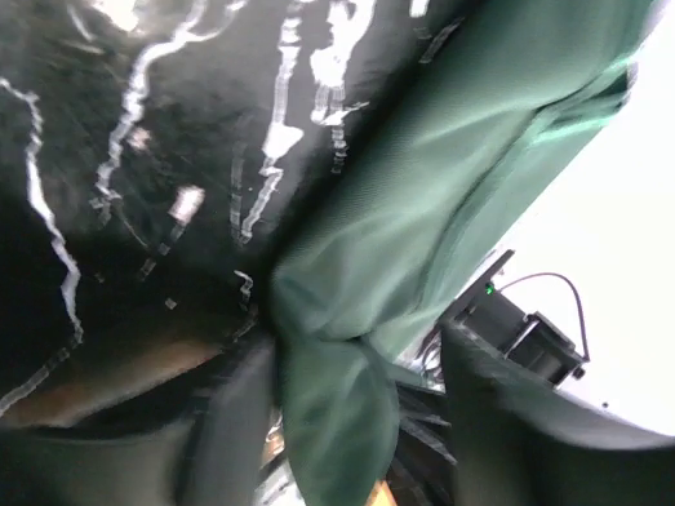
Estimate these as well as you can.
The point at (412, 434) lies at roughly 21cm from the camera.
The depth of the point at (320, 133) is 10cm.
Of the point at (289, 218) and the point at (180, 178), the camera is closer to the point at (180, 178).
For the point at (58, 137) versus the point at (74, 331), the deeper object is the point at (74, 331).
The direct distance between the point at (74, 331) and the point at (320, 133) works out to 6cm.
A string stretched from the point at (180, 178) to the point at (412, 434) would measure 16cm.
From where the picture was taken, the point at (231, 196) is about 9cm away.
